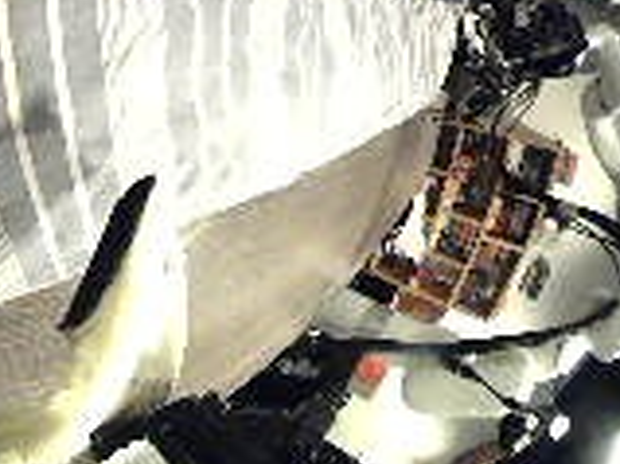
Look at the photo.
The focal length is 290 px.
(1) Along the viewing direction, how far away is the surface at column 473, row 232?
Solution: 94.2 inches
(2) Out of the surface at column 274, row 317 and the surface at column 216, row 48, which one is the farther away?
Solution: The surface at column 274, row 317
(3) Tell me the distance between the camera and the surface at column 25, row 286.
Solution: 2.8 inches
(4) Camera-to-surface at column 489, row 193 range?
Solution: 91.6 inches
(5) Depth reading at the surface at column 40, row 40?
Solution: 1.6 inches
